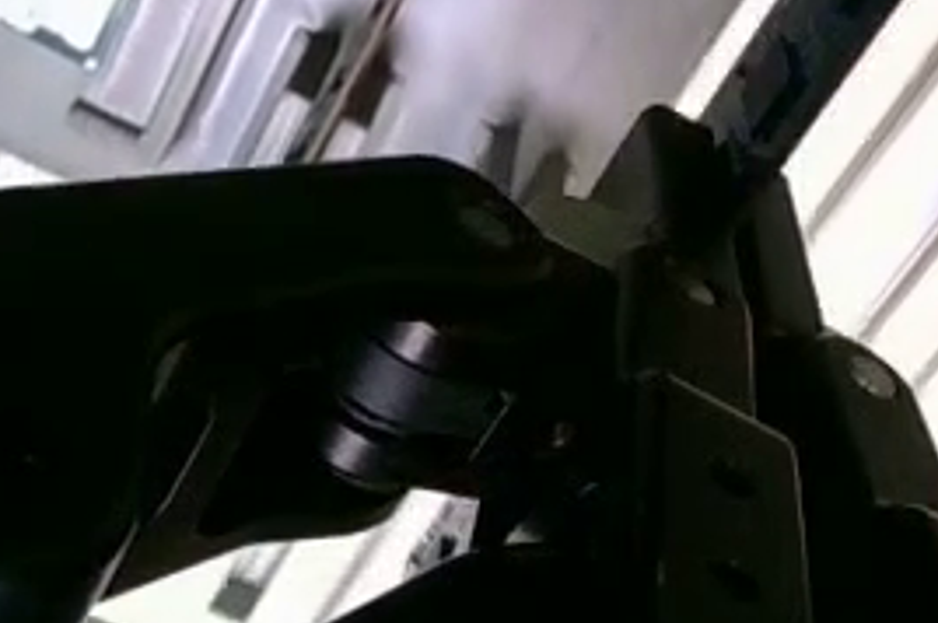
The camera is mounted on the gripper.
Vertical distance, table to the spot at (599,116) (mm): 0
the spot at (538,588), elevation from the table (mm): 164
